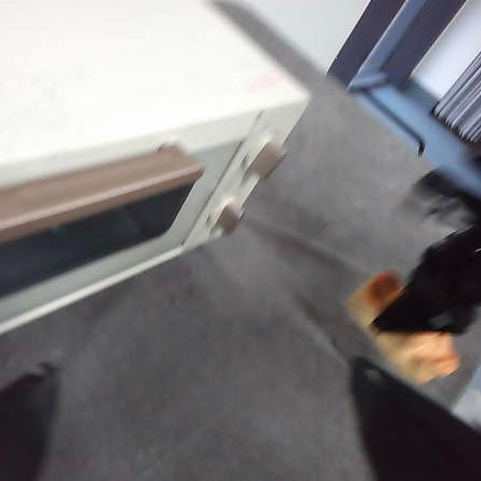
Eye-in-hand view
You're looking through the wrist camera. How would you move to aim straight at the oven @ (47,72), in cm?
Translate 8.8 cm to the left and 7.1 cm up.

To center the handle @ (79,191) on the gripper's axis, what sideways and vertical motion is required, in cm?
Go 6.3 cm to the left and 1.6 cm up.

Is the bread @ (419,354) on the left or right of the gripper as seen in the photo?
Pretty sure it's right.

how far is the bread @ (419,354) in front of gripper along the direction its pointing
Measure in cm.
28.3 cm in the pointing direction.

Along the approach direction, how far must the gripper still advance to reach the oven @ (47,72), in cm?
Around 18.4 cm to go.

